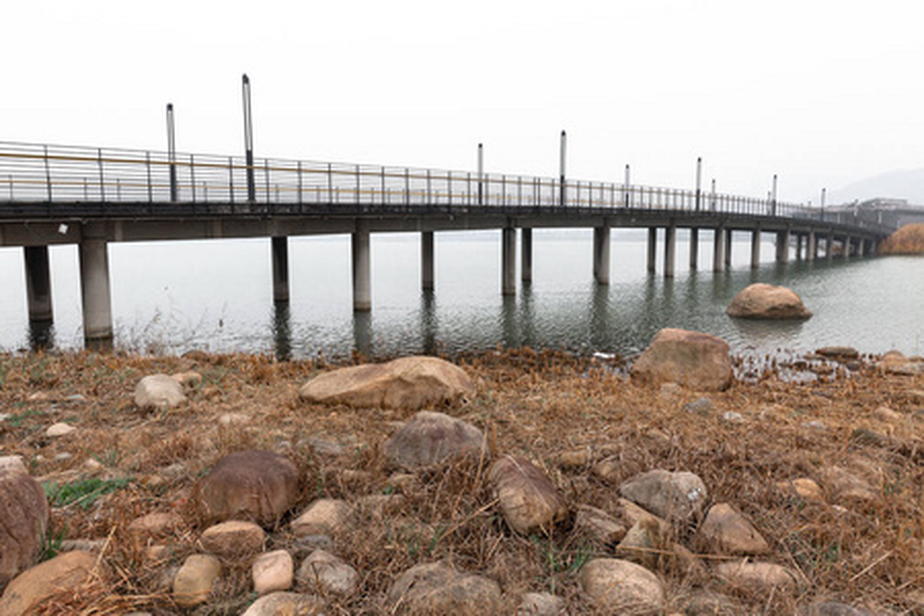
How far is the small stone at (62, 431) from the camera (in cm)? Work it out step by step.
Edges: (44, 432), (75, 427)
True span ≈ 36.8 cm
Span in pixels = sqrt((75 - 44)^2 + (432 - 427)^2) = 31 px
Focal length ≈ 610 px
Depth = focal length * true span / span in pixels = 610 * 36.8 / 31 = 724.1 cm
